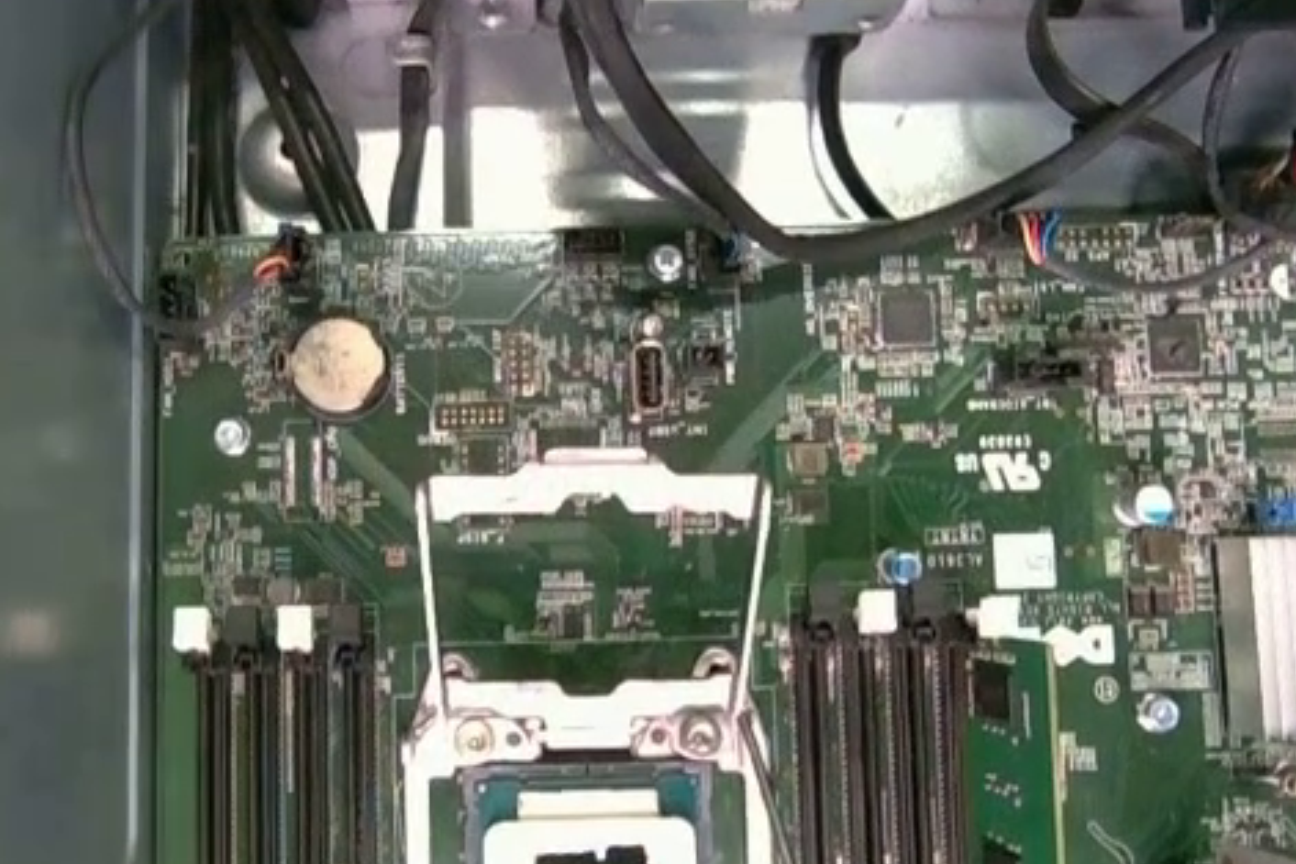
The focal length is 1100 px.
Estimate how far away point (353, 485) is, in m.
0.234
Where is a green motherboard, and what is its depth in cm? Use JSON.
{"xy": [738, 559], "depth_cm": 23.2}
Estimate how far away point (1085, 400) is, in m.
0.235
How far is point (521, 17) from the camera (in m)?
0.256
